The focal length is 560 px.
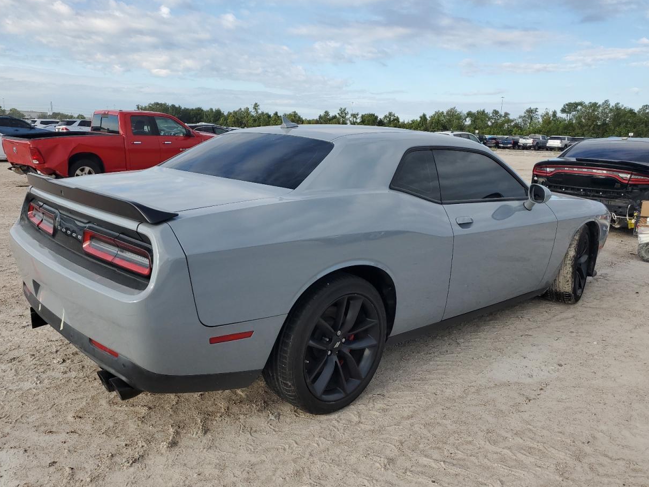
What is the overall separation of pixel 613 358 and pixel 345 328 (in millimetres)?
2146

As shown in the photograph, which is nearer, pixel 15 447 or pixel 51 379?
pixel 15 447

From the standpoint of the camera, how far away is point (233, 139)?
3968 mm

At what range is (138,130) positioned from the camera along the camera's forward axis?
11559 mm

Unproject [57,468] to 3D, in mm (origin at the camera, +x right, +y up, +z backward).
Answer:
(-1173, -988, -2483)

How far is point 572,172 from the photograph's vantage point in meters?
8.34

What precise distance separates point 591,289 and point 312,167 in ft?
12.6

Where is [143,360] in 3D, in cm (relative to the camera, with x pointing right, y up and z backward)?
(-77, -50, -240)

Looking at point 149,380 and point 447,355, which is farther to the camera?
point 447,355

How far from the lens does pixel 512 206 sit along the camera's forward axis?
4097 millimetres

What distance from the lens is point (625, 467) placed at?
267 centimetres

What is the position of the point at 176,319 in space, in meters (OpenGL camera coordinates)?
(-0.62, -0.32, -2.35)

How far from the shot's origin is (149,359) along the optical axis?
2.39 meters

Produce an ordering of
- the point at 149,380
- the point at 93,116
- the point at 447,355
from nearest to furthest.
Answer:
the point at 149,380 → the point at 447,355 → the point at 93,116

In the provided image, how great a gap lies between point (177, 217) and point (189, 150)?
184cm

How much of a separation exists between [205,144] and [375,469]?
8.50 ft

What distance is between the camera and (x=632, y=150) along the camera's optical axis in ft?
29.3

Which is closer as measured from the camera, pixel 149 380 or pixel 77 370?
pixel 149 380

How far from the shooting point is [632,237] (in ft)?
28.4

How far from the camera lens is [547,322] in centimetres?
461

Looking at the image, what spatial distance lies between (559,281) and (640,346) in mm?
887

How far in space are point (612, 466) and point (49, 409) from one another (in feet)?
9.27

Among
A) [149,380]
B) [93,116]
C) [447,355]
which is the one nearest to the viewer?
[149,380]
